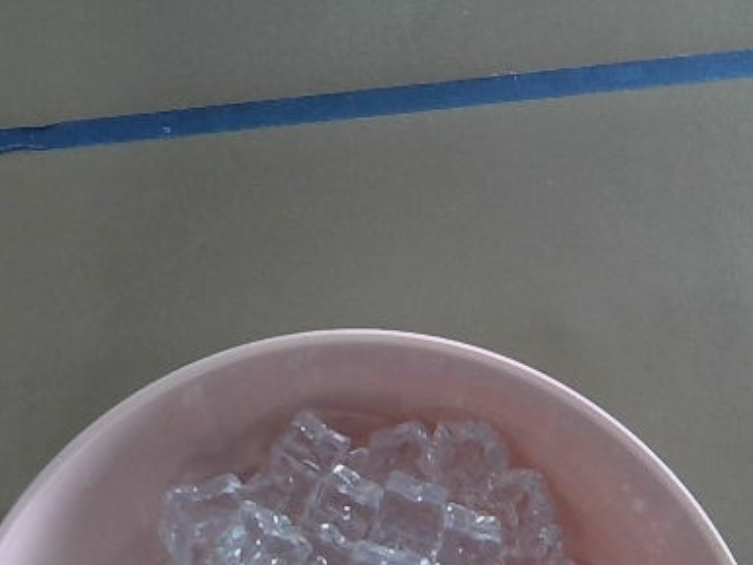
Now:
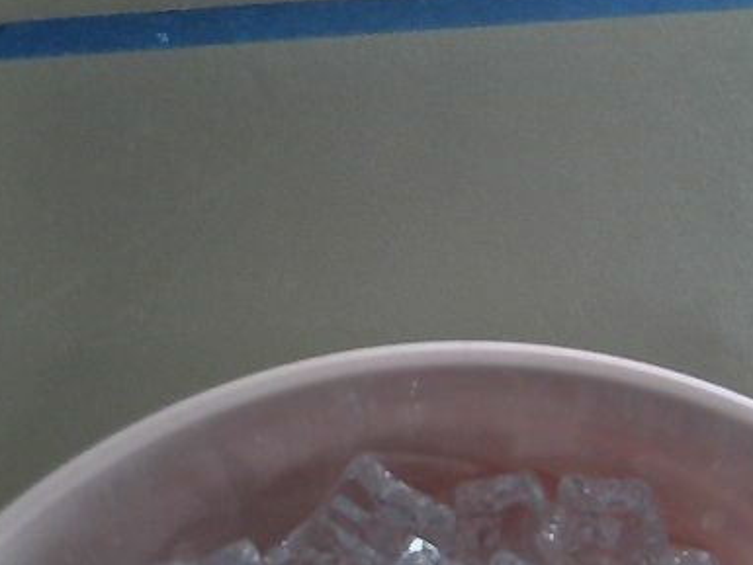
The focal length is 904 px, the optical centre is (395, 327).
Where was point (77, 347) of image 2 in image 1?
[112, 350]
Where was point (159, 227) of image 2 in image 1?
[168, 264]
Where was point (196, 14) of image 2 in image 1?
[190, 112]
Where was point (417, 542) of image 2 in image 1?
[339, 466]
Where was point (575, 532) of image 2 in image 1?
[445, 459]
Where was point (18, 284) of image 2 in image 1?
[70, 307]
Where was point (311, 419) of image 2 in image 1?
[260, 380]
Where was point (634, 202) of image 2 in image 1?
[503, 235]
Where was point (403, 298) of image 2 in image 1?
[341, 308]
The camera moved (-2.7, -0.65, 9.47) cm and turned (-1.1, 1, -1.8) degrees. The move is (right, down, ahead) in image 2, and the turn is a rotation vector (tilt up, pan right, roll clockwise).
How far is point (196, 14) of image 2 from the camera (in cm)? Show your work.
Match in image 1: (190, 112)
Lens distortion: small
Corrected for the turn = (190, 112) rotated by (1.1, -1, 1.8) degrees = (180, 86)
Shift in y = 86 - 14 = 72 px
Pixels from centre = 86 - 327 = -241 px
Depth = (focal length * move down - pixels from centre * move ahead) / shift = (904 * (-0.65) - (-241) * 9.47) / 72 = (-587.6 - (-2282.27)) / 72 = 1694.67 / 72 = 23.5 cm
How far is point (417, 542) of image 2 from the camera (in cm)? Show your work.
Match in image 1: (339, 466)
Lens distortion: small
Corrected for the turn = (339, 466) rotated by (1.1, -1, 1.8) degrees = (319, 446)
Shift in x = 319 - 417 = -98 px
Pixels from centre = 319 - 395 = -76 px
Depth = (focal length * move right - pixels from centre * move ahead) / shift = (904 * (-2.7) - (-76) * 9.47) / (-98) = (-2440.8 - (-719.72)) / (-98) = -1721.08 / (-98) = 17.6 cm
